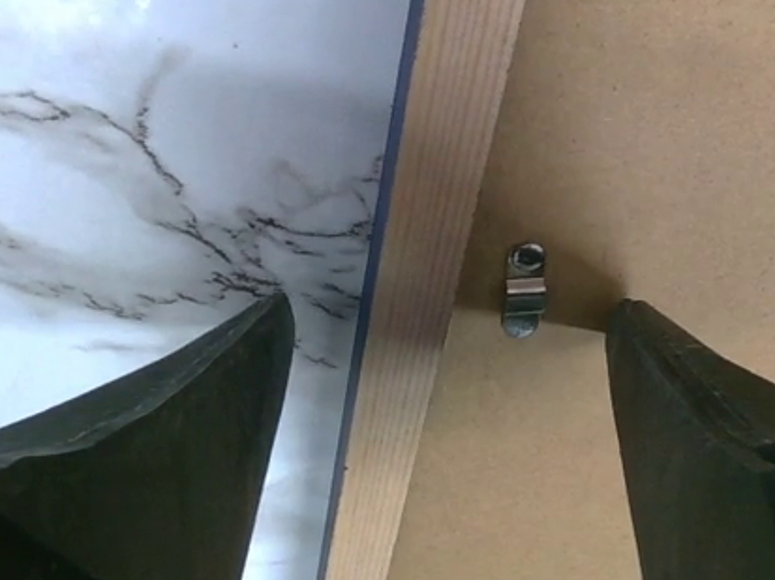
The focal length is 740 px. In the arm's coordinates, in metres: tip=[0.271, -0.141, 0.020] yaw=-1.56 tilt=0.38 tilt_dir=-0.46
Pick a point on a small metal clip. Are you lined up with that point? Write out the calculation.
Small metal clip: at (524, 310)
Spot straight below the gripper: (452, 313)
Error right in the picture ≈ 0.014 m
Error up in the picture ≈ 0.000 m
Picture right, in the arm's axes = (cos(yaw), sin(yaw)) = (cos(-1.56), sin(-1.56)) = (0.011, -1.000)
Picture up, in the arm's axes = (-sin(yaw), cos(yaw)) = (1.000, 0.011)
Move = error right × picture right + error up × picture up = 0.014 × (0.011, -1.000) + 0.000 × (1.000, 0.011) = (0.000, -0.014) m
Target = tip + move = (0.271, -0.141) + (0.000, -0.014) = (0.271, -0.155) m
Distance to move = √(0.000² + (-0.014)²) = 0.014 m
Lined up (within 0.02 m)? 0.014 < 0.02, so yes
